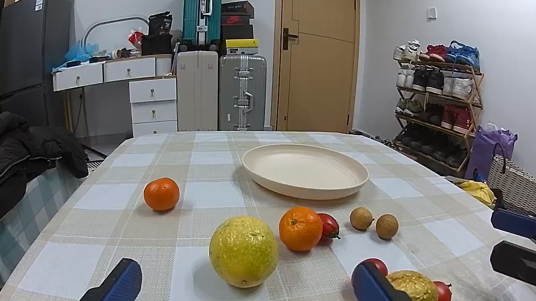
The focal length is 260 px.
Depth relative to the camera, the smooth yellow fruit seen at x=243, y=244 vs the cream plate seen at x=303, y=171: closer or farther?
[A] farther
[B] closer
[B] closer

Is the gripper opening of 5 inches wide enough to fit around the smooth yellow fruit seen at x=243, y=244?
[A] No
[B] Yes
[B] Yes

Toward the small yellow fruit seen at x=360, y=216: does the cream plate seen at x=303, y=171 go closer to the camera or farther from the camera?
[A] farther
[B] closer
[B] closer

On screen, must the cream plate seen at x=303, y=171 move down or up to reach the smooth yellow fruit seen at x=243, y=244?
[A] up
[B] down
[B] down

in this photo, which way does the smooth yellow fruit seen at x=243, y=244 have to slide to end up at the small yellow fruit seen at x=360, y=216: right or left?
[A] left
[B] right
[B] right

